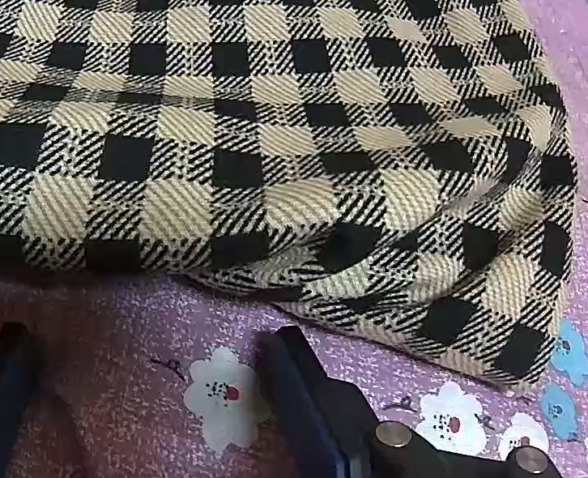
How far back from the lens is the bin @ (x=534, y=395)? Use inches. Not in the image
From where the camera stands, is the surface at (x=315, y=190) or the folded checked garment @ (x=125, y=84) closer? The surface at (x=315, y=190)
